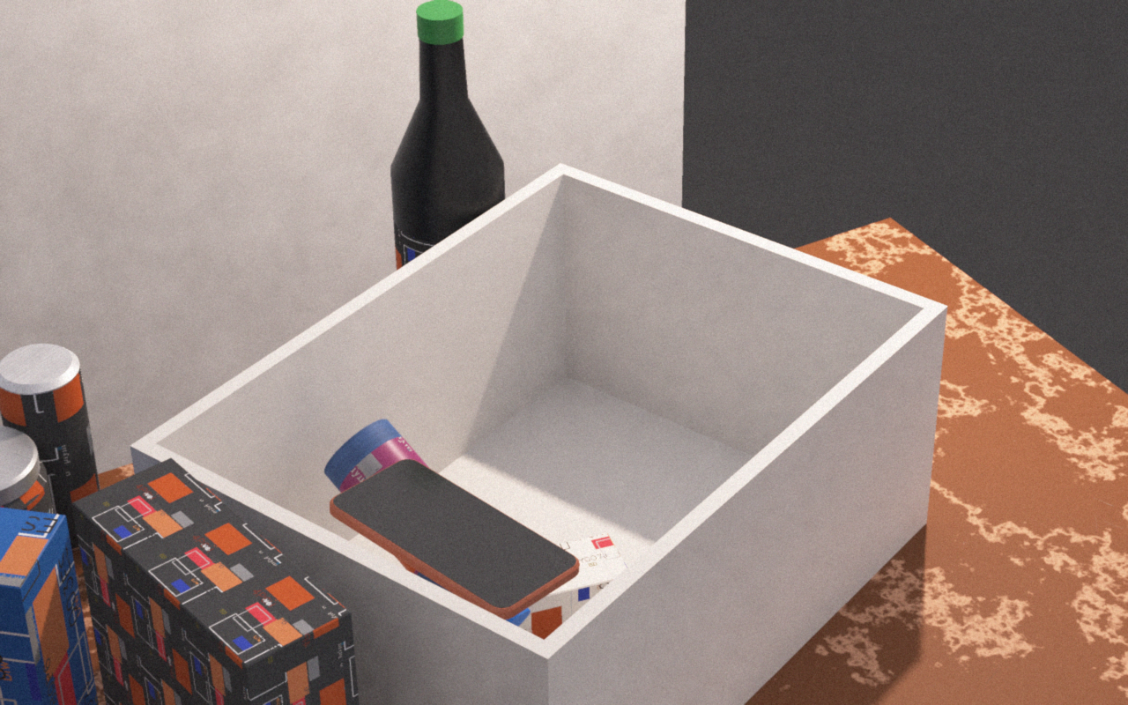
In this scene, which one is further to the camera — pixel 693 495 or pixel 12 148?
pixel 12 148

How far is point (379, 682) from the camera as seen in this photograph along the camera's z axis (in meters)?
1.245

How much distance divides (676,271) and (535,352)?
0.429ft

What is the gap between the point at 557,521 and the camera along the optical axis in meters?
1.498

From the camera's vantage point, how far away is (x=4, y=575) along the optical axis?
1231 mm

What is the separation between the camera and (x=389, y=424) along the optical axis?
4.522 ft

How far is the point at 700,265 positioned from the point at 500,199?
140 mm

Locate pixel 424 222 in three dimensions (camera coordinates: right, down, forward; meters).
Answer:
(-0.092, -0.086, 1.501)

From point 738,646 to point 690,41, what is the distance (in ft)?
8.304

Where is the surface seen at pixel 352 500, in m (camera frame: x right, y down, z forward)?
(-0.122, 0.086, 1.314)

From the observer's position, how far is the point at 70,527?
146.8 centimetres

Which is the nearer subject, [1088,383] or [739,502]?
[739,502]

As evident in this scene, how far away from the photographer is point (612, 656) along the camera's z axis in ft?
3.925

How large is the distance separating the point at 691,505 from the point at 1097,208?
194.1cm

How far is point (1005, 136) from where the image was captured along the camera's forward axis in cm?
347.9

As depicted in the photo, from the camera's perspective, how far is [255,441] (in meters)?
1.367

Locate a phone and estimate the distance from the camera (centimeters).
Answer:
[455,538], 128.9 centimeters

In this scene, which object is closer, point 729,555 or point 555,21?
point 729,555
